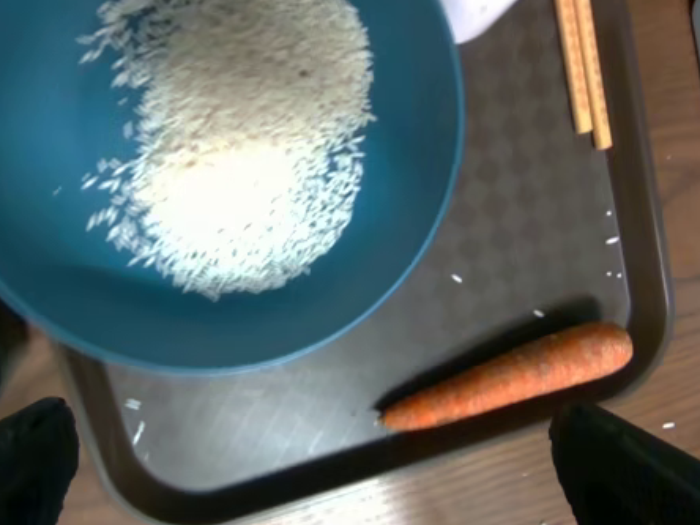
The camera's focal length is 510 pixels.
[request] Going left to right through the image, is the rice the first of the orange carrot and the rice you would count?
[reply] Yes
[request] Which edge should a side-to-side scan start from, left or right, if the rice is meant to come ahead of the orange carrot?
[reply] Left
